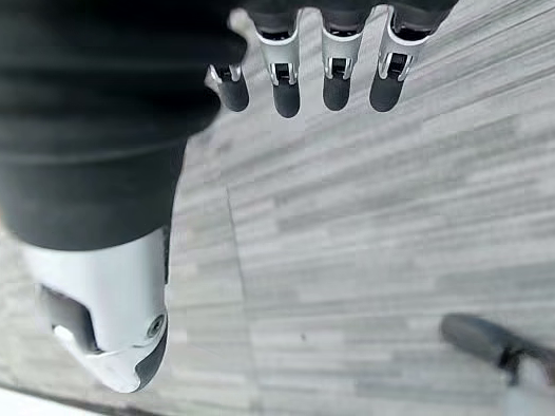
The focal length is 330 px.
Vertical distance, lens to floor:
66.1cm
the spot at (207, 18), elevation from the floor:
61.5cm
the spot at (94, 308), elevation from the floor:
59.0cm
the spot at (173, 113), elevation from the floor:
61.6cm
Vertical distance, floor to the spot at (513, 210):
0.0cm
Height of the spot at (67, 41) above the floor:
63.7cm
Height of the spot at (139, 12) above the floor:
62.9cm
